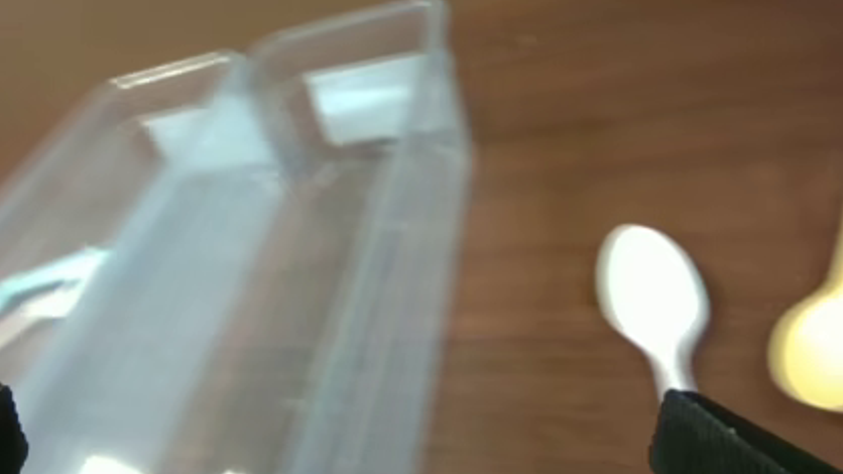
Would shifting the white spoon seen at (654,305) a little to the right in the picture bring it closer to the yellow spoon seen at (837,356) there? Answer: yes
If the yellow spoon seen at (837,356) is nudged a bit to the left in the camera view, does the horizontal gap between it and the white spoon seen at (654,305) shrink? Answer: yes
